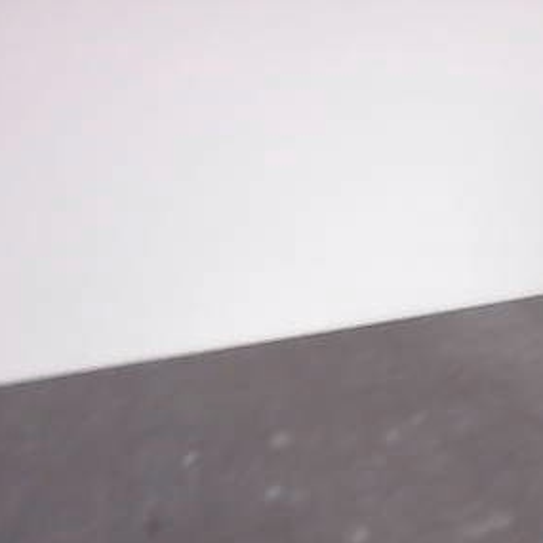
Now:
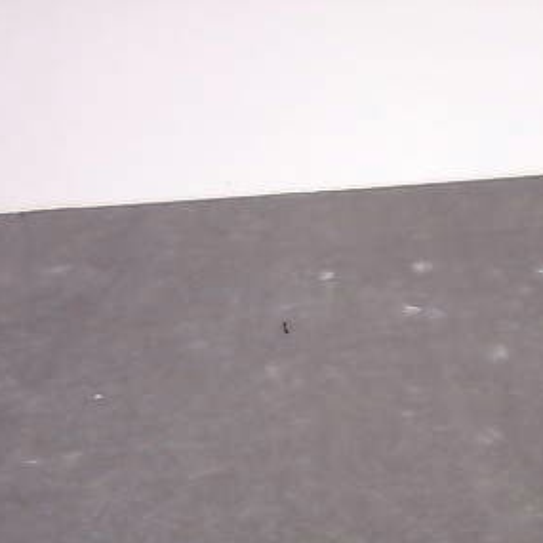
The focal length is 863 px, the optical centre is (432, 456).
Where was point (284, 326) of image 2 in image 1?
[152, 526]
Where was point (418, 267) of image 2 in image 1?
[277, 441]
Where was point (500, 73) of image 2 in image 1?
[336, 238]
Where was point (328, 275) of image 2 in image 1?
[191, 458]
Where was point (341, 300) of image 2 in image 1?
[207, 488]
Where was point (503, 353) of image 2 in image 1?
[363, 536]
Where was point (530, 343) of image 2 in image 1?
[386, 522]
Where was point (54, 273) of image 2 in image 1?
out of view
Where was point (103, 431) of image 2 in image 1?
out of view
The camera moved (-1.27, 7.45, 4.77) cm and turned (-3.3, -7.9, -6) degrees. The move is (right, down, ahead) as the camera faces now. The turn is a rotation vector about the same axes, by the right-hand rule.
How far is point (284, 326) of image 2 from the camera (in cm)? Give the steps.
Same point in image 1: (152, 526)
Lens distortion: small
Corrected for the turn = (152, 526) rotated by (3.3, 7.9, 6) degrees = (276, 452)
Parallax in y = 452 − 326 = 126 px
Pixels from centre = 452 − 456 = -4 px
Depth = (focal length × move down − pixels from centre × move ahead) ÷ parallax = (863 × 7.45 − (-4) × 4.77) ÷ 126 = (6429.35 − (-19.08)) ÷ 126 = 6448.43 ÷ 126 = 51.2 cm
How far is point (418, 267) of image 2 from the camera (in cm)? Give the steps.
Same point in image 1: (277, 441)
Lens distortion: small
Corrected for the turn = (277, 441) rotated by (3.3, 7.9, 6) degrees = (402, 382)
Parallax in y = 382 − 267 = 115 px
Pixels from centre = 382 − 456 = -74 px
Depth = (focal length × move down − pixels from centre × move ahead) ÷ parallax = (863 × 7.45 − (-74) × 4.77) ÷ 115 = (6429.35 − (-352.98)) ÷ 115 = 6782.33 ÷ 115 = 59.0 cm
